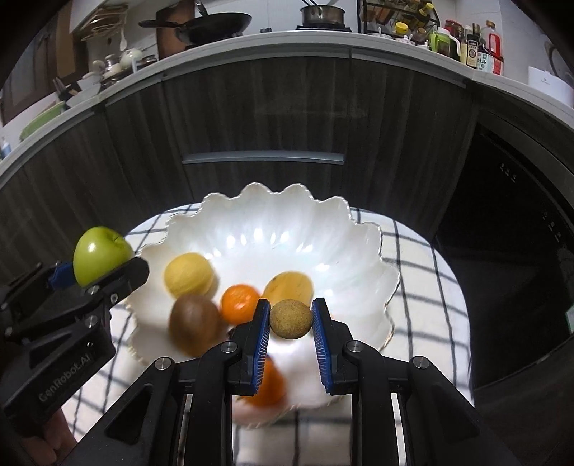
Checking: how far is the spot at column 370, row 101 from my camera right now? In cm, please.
Its depth is about 49.5 centimetres.

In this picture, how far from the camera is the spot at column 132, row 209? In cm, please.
Roughly 90.6 centimetres.

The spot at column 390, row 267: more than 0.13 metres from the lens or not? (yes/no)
yes

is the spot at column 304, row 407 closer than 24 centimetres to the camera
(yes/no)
yes

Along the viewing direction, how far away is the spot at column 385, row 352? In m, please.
I'd estimate 0.205 metres.

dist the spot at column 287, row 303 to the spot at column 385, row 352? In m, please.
Looks like 0.162 metres.

